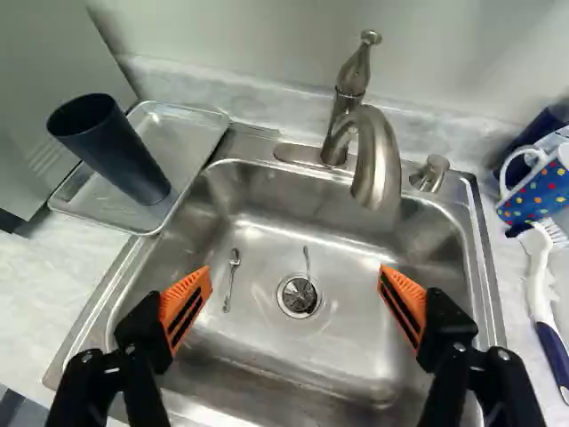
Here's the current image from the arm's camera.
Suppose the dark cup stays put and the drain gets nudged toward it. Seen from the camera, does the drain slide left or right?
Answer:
left
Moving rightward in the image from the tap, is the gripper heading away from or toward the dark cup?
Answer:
away from
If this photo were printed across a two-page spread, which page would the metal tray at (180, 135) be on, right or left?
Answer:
left
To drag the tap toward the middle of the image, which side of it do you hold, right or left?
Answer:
left
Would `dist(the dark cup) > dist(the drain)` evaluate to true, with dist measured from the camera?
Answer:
no
